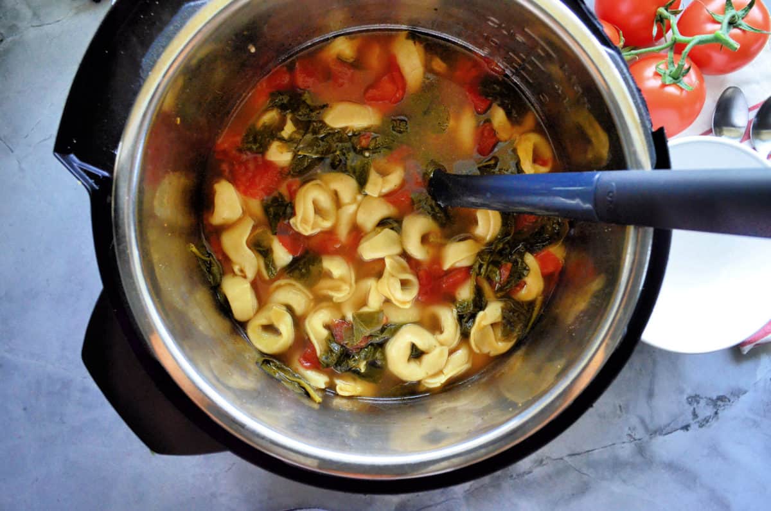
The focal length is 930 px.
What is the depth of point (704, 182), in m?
0.391
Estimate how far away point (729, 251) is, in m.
0.667
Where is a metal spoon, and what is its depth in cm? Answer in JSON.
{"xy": [731, 114], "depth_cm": 68.1}
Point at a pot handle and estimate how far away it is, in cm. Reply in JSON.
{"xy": [138, 390], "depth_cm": 63.1}
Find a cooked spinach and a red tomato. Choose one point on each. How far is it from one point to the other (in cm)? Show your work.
Cooked spinach: at (212, 275), depth ≈ 62.1 cm
Red tomato: at (669, 96), depth ≈ 64.2 cm
Offset in the image plane ≈ 33.6 cm
Depth offset = 64.2 - 62.1 = 2.1 cm
Distance = sqrt(offset in the image plane^2 + depth offset^2) = sqrt(33.6^2 + 2.1^2) = 33.7 cm
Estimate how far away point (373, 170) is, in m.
0.624
